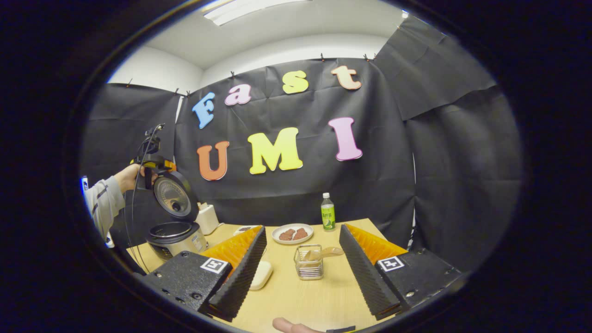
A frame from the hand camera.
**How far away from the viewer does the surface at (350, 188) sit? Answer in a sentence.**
Its depth is about 34.3 inches.

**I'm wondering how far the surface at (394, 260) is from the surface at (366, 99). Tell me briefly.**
Just about 42.0 inches.

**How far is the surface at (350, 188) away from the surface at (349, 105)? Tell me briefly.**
24.5 inches or so.

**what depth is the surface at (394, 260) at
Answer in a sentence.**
That's 2.4 inches.

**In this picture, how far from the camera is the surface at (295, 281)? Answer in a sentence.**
The camera is 12.2 inches from the surface at (295, 281).

